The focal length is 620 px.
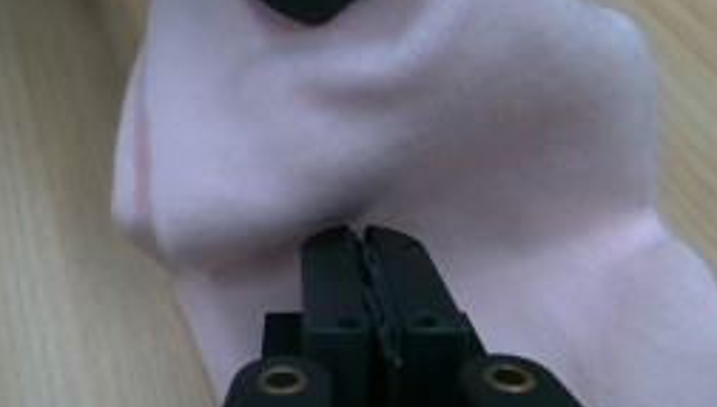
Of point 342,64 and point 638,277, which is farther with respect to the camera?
point 638,277

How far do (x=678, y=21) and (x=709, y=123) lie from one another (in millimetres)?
33

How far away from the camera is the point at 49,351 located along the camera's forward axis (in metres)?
0.106

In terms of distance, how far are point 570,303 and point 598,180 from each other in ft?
0.066

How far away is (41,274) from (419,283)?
0.079 meters

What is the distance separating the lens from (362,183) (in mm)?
89

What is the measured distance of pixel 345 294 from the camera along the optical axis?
7.2 cm

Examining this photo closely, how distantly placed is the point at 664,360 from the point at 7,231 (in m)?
0.120

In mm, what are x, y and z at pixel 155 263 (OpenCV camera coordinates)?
(-40, 12, 117)

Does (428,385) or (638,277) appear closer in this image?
(428,385)

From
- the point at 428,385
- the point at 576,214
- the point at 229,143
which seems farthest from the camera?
the point at 576,214

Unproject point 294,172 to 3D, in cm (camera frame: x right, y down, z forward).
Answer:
(-0.9, -0.4, 8.5)

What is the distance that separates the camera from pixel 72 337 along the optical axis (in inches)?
4.24

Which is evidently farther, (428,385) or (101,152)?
(101,152)

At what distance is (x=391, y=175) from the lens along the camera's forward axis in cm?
9.0

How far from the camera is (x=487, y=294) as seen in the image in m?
0.104

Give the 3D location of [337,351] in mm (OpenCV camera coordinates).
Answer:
(-2, 15, 64)

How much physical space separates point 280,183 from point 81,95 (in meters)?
0.077

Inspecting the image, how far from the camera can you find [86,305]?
0.111 metres

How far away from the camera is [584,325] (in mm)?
101

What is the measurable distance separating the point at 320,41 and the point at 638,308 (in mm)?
65

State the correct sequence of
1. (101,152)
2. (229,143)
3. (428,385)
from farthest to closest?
(101,152)
(229,143)
(428,385)

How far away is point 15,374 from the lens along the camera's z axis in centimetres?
10.3
